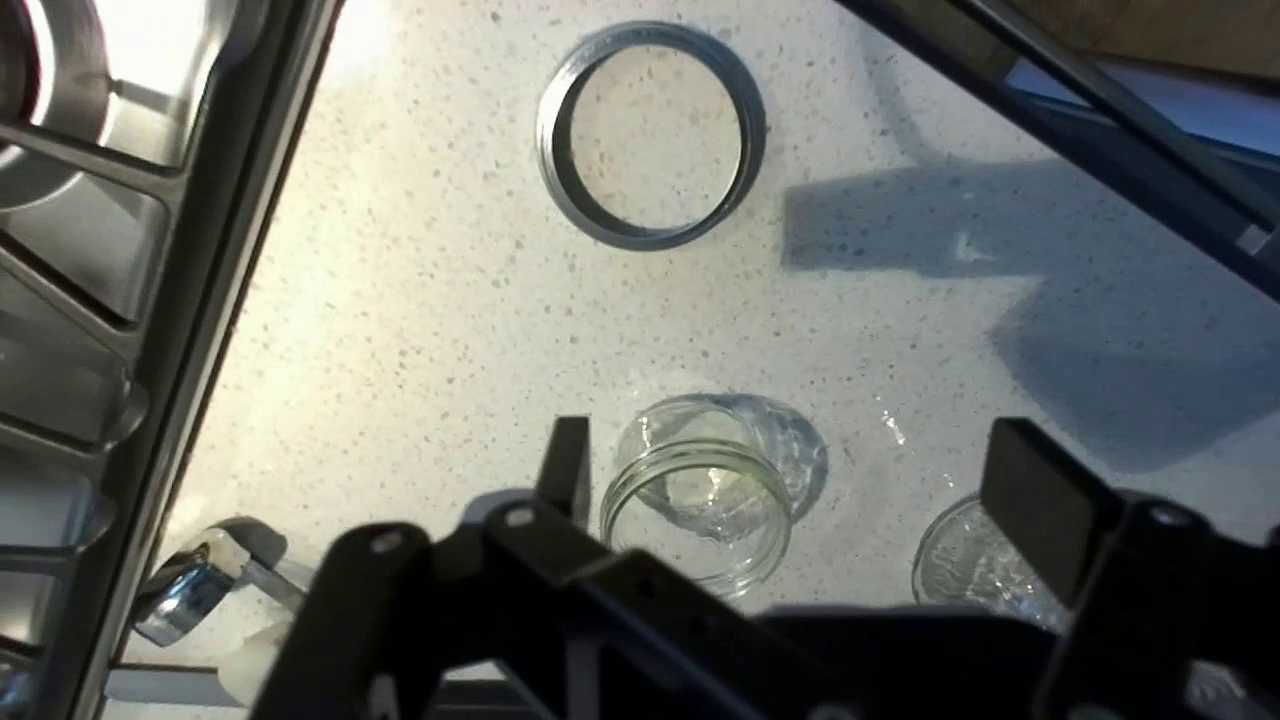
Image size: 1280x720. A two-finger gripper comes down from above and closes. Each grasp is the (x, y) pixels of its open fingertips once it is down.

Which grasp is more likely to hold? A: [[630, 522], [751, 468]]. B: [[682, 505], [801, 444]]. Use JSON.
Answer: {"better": "B", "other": "finger_hits_object"}

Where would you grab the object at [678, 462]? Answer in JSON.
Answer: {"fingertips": [[675, 534], [804, 426]]}

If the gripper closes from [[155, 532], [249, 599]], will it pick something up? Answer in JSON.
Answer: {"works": true}

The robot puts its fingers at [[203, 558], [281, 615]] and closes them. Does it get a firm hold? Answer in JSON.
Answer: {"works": false, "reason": "finger_hits_object"}

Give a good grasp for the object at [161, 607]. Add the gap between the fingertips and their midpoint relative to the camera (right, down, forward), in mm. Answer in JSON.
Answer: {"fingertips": [[161, 537], [243, 596]], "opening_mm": 49, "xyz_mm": [-217, 100, 361]}

